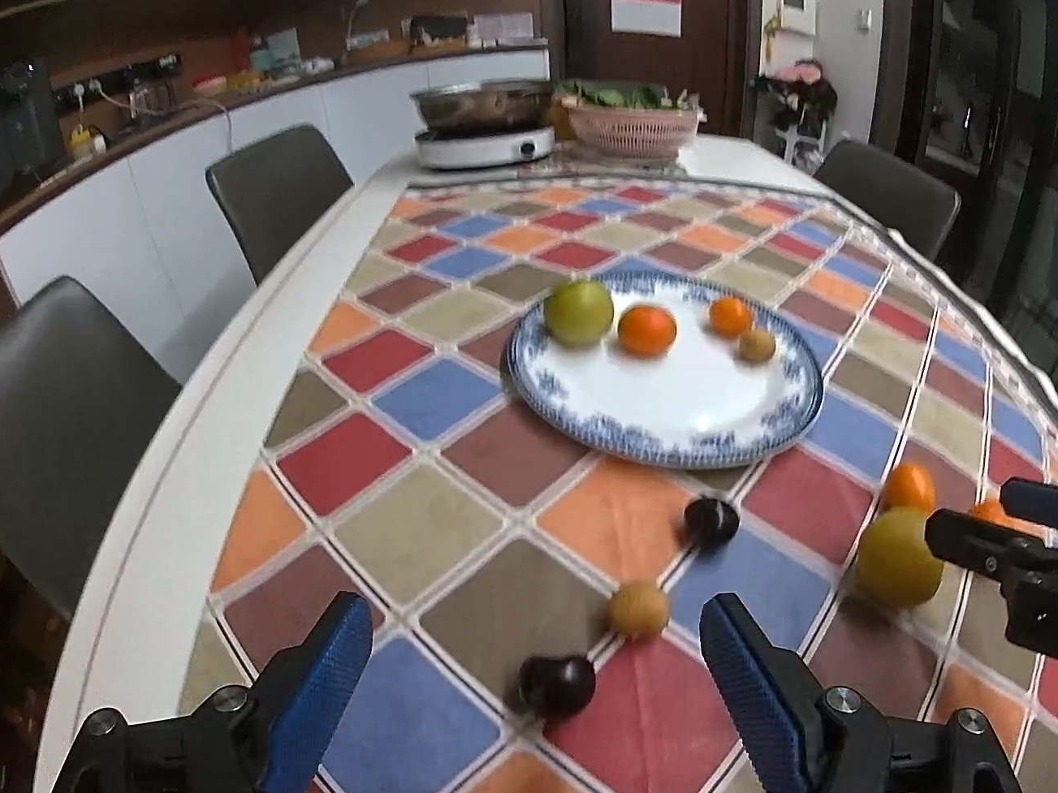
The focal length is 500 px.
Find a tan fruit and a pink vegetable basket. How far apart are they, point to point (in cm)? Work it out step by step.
Tan fruit: at (637, 608), depth ≈ 19.2 cm
Pink vegetable basket: at (636, 123), depth ≈ 63.4 cm
Offset in the image plane ≈ 60.4 cm
Depth offset = 63.4 - 19.2 = 44.2 cm
Total distance = sqrt(offset in the image plane^2 + depth offset^2) = sqrt(60.4^2 + 44.2^2) = 74.8 cm
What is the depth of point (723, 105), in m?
1.84
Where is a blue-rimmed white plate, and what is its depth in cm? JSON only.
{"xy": [705, 448], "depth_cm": 26.3}
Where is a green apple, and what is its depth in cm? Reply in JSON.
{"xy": [579, 312], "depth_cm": 31.7}
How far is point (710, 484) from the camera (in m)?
0.26
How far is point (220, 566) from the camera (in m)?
0.23
